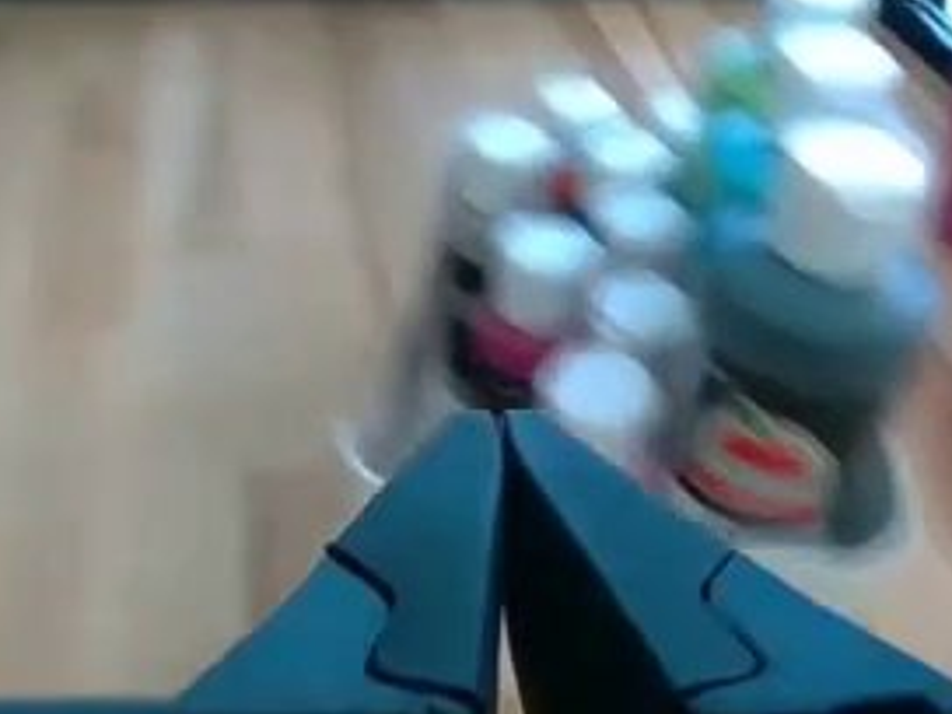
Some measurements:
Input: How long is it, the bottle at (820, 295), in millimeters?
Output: My estimate is 90 mm.
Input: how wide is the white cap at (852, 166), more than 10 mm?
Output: yes
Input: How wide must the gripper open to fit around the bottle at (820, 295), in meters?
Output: Looks like 0.046 m.
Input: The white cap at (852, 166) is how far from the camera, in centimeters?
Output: The white cap at (852, 166) sits about 22.8 cm away.
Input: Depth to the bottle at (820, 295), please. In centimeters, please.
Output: About 23.4 cm from the camera.
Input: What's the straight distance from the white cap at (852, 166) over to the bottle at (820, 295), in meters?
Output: It comes to 0.027 m.
